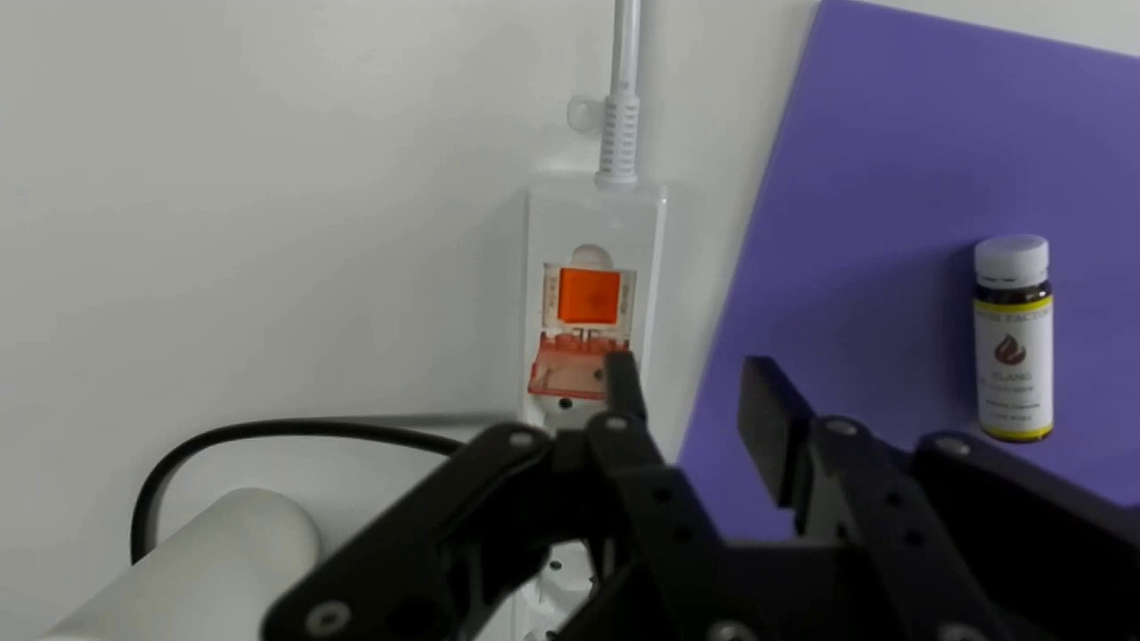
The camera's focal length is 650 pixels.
| the small white vial major axis length (inches) | 3 |
